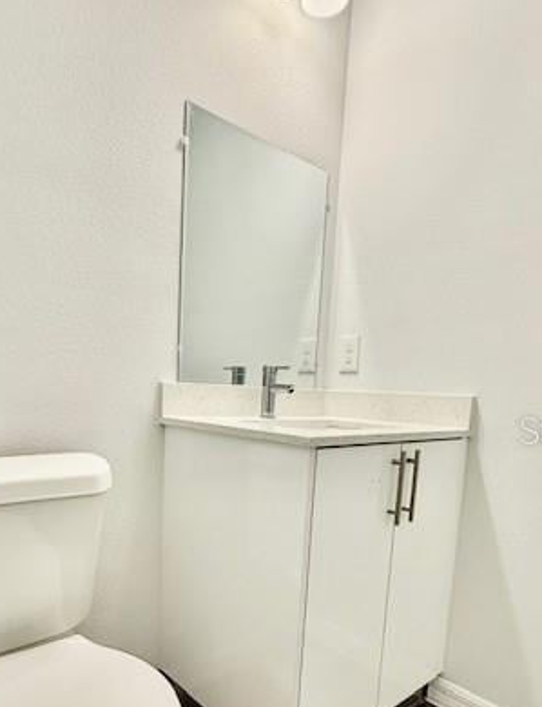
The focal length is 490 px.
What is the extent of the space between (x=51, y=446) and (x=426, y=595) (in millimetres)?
1069

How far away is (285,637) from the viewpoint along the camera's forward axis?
3.13 feet

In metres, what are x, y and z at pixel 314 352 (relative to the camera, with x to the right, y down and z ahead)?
(0.15, 0.01, 1.76)

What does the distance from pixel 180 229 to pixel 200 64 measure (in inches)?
17.5

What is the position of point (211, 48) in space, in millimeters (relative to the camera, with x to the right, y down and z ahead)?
(-170, -816, 1482)

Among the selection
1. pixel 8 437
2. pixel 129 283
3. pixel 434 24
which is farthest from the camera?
pixel 434 24

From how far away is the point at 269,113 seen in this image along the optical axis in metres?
1.63

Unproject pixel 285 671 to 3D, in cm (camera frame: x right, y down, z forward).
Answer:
(3, 68, 94)

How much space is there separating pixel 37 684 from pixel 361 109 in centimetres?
188

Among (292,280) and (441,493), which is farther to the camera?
(292,280)

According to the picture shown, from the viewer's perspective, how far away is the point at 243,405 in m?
1.48

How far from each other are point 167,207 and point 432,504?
1.06 meters

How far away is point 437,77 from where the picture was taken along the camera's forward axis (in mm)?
1625

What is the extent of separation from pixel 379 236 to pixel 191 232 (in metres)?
0.65

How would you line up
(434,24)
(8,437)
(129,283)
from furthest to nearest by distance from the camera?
(434,24), (129,283), (8,437)

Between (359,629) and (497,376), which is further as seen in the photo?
(497,376)

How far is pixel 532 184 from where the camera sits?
1.39m

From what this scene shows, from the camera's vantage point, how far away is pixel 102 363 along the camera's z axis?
1222 millimetres

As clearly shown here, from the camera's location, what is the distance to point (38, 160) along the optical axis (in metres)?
1.15

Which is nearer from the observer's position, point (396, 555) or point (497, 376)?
point (396, 555)

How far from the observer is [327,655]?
3.25 ft

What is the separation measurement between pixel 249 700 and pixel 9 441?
813 mm

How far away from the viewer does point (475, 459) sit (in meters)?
1.40
